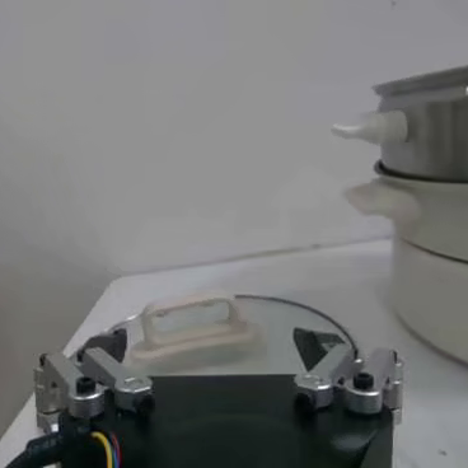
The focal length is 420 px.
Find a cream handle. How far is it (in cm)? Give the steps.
Position in the image: (377, 197)
Edges: (379, 214), (387, 183)
Size in the image = sqrt((387 - 379)^2 + (214 - 183)^2) = 32 px
Physical size: about 2.7 cm
Depth = focal length * physical size / size in the image = 420 * 2.7 / 32 = 35.4 cm
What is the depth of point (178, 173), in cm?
63.6
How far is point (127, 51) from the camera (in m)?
0.592
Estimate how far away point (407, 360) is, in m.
0.344
